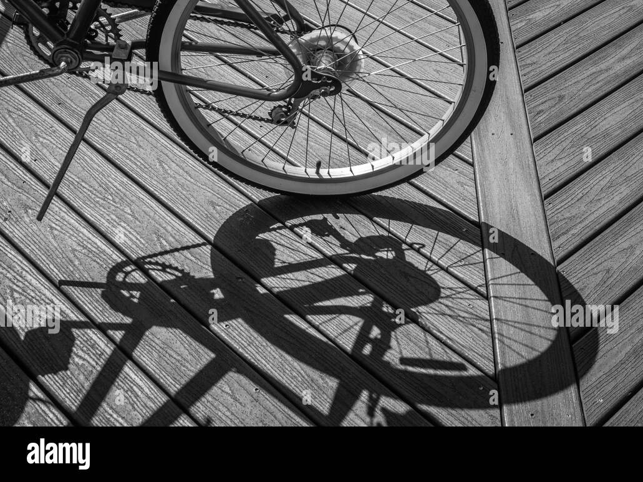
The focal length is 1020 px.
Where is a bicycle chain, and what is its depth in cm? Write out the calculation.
Pixel: (151, 93)
Edge pixels: (32, 47), (273, 123)
Size in pixels = sqrt((273 - 32)^2 + (123 - 47)^2) = 253 px
Real size ≈ 48.0 cm
Distance = focal length * real size / size in pixels = 1020 * 48.0 / 253 = 193.5 cm
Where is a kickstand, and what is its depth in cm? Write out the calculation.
Pixel: (77, 139)
Edge pixels: (37, 217), (113, 85)
Size in pixels = sqrt((113 - 37)^2 + (217 - 85)^2) = 152 px
Real size ≈ 28.7 cm
Distance = focal length * real size / size in pixels = 1020 * 28.7 / 152 = 192.6 cm
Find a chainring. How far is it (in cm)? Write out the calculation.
Pixel: (93, 34)
Edge pixels: (24, 32), (118, 25)
Size in pixels = sqrt((118 - 24)^2 + (32 - 25)^2) = 94 px
Real size ≈ 17.5 cm
Distance = focal length * real size / size in pixels = 1020 * 17.5 / 94 = 189.9 cm
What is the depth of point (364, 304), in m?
1.910
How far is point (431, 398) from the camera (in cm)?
180.0
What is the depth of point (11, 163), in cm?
205.2
